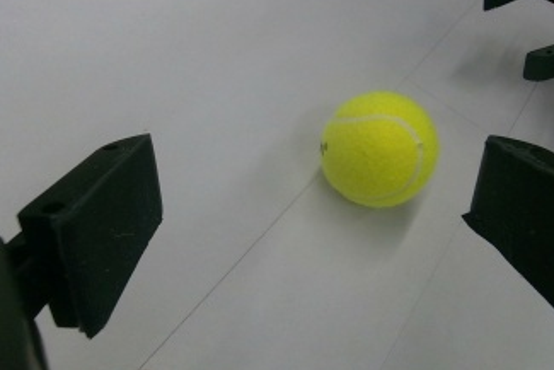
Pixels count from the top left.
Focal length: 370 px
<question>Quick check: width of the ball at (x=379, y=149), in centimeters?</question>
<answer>Approximately 6.3 cm.</answer>
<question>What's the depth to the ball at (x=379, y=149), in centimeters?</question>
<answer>18.7 cm.</answer>
